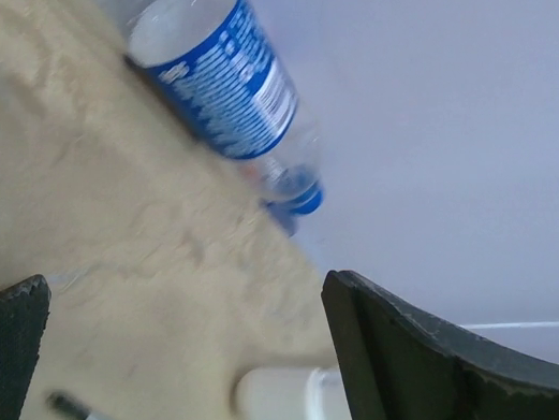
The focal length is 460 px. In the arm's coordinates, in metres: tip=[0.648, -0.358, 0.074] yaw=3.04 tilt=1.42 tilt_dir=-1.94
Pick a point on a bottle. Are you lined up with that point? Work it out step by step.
Bottle: pixel (175, 3)
Going straight down, the gripper lands at: (91, 293)
Error right in the picture ≈ -0.005 m, ignoring height (the point only appears right of the landing spot because of the viewpoint)
Error up in the picture ≈ 0.123 m
Picture right, in the arm's axes = (cos(yaw), sin(yaw)) = (cos(3.04), sin(3.04)) = (-0.995, 0.101)
Picture up, in the arm's axes = (-sin(yaw), cos(yaw)) = (-0.101, -0.995)
Move = error right × picture right + error up × picture up = -0.005 × (-0.995, 0.101) + 0.123 × (-0.101, -0.995) = (-0.007, -0.123) m
Target = tip + move = (0.648, -0.358) + (-0.007, -0.123) = (0.641, -0.481) m
Length of the move = √((-0.007)² + (-0.123)²) = 0.123 m
Lined up (within 0.02 m)? 0.123 ≥ 0.02, so no
